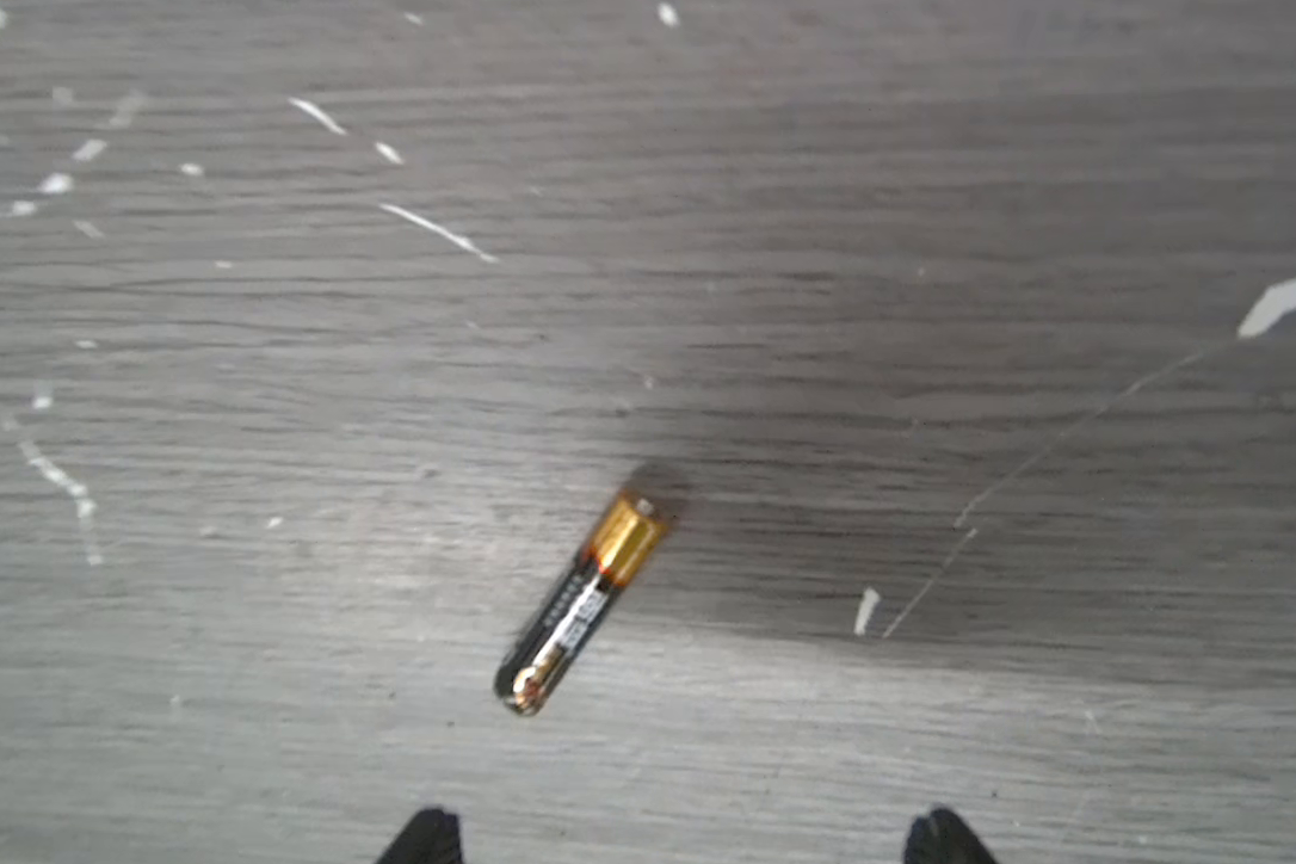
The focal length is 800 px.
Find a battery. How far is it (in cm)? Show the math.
Pixel: (633, 524)
Endpoints: (504, 705), (651, 500)
Apparent span = sqrt((651 - 504)^2 + (705 - 500)^2) = 252 px
Actual span ≈ 4.4 cm
Distance = focal length * actual span / apparent span = 800 * 4.4 / 252 = 14.0 cm
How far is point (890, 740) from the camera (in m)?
0.146
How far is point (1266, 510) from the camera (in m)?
0.131
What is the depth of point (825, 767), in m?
0.148
